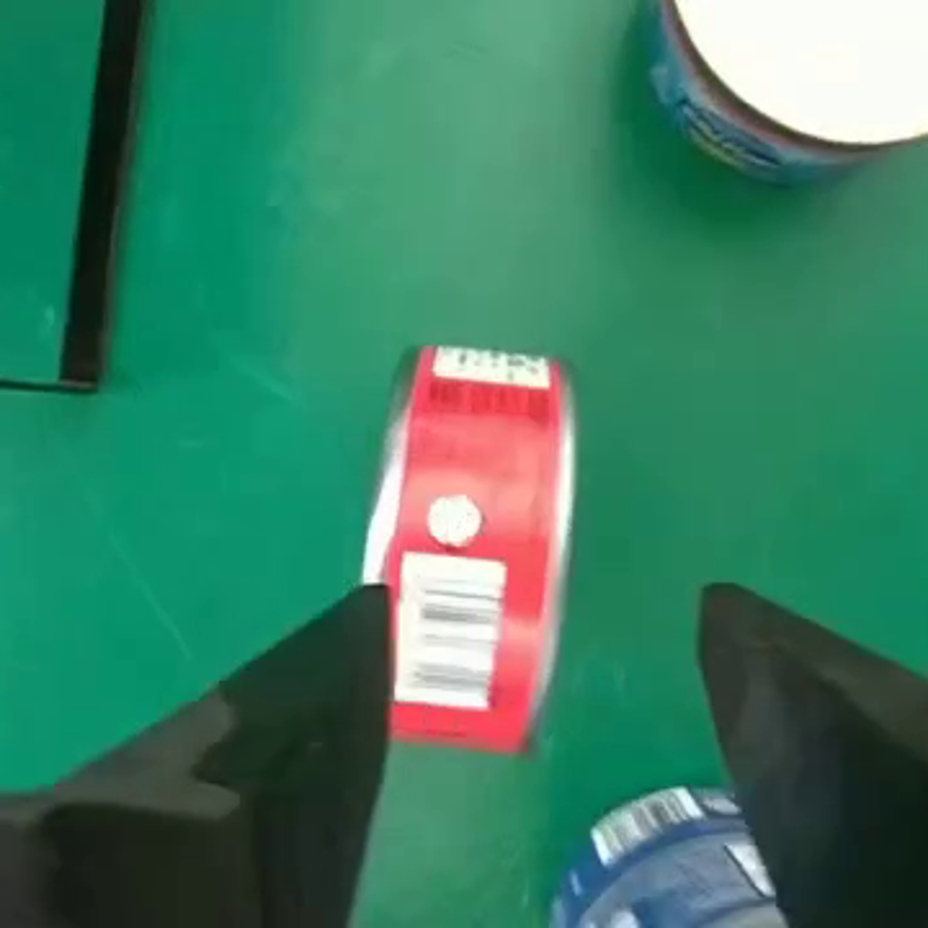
[request] Figure out the distance from the fingertips to the red can at <473, 547>. Answer in cm. Just the number.
[reply] 3.2
[request] From the wrist camera view, is the blue-labelled can at <674, 864> on the gripper's left side? (Y/N)
[reply] N
[request] By how much should the gripper move forward to bring its tips level with the blue-labelled can at <674, 864> (cm)? Just the number.
[reply] 5.5
